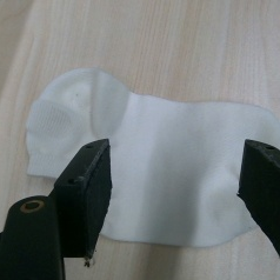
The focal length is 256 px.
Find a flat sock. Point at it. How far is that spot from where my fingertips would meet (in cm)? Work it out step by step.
Where the fingertips would meet: pixel (175, 158), depth ≈ 11.4 cm
Flat sock: pixel (164, 176), depth ≈ 15.2 cm
Forward = object depth − fingertip depth = 15.2 − 11.4 = 3.8 cm
Right of the fingertips ≈ -0.4 cm
Down from the fingertips ≈ 1.4 cm
Distance = √(forward² + right² + down²) = √(3.8² + (-0.4)² + 1.4²) = 4.1 cm
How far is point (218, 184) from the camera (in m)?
0.151
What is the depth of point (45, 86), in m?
0.160
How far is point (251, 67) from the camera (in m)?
0.162
